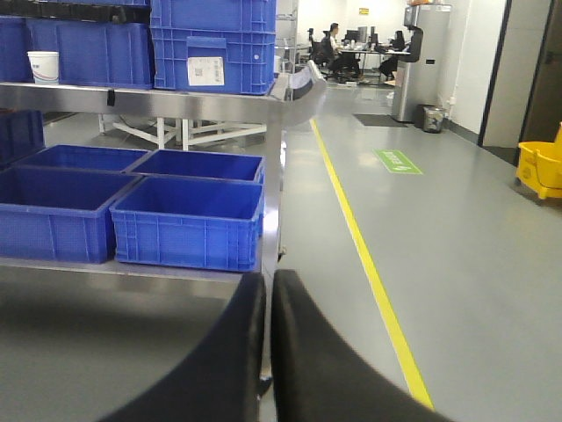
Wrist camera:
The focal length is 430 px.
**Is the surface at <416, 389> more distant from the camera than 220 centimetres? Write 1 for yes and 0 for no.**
0

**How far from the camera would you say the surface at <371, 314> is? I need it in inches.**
66.7 inches.

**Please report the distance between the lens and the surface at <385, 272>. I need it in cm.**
201.4 centimetres.

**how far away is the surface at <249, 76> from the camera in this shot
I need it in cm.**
113.8 centimetres.

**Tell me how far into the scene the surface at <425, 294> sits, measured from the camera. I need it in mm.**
1866 millimetres.

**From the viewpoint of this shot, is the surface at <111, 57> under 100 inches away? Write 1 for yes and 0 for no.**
1

